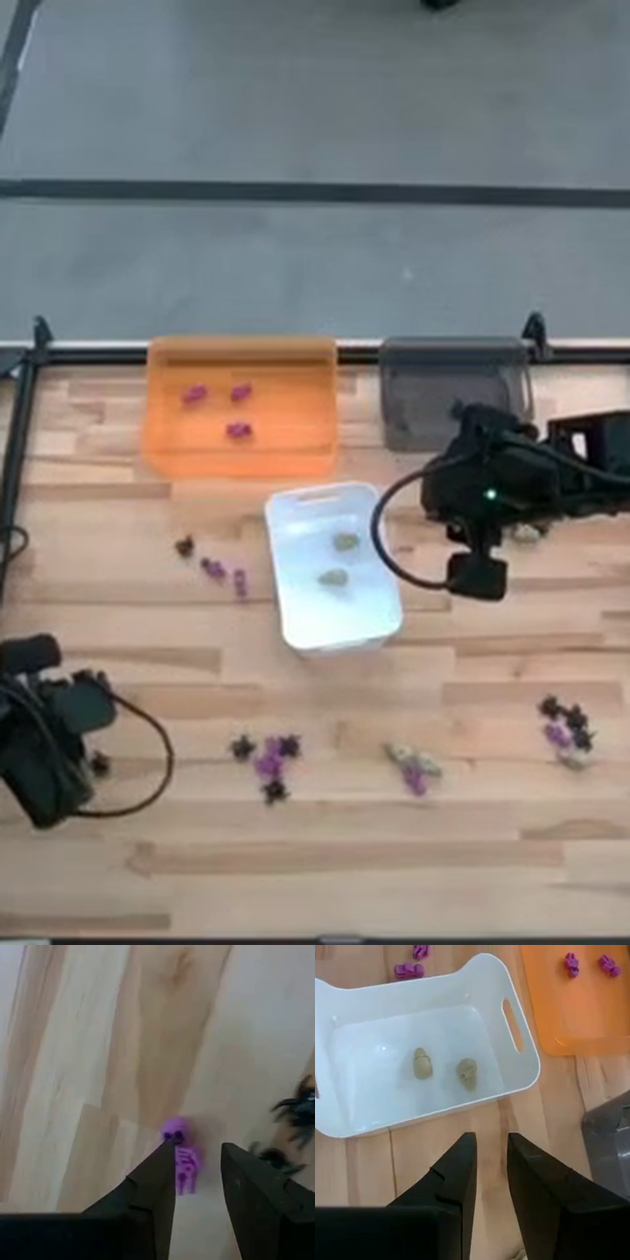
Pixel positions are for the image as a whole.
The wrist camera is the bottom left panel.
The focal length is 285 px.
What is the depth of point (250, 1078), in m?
0.122
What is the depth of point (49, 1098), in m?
0.135
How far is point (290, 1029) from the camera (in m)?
0.116
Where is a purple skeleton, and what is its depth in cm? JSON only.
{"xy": [183, 1155], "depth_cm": 13.0}
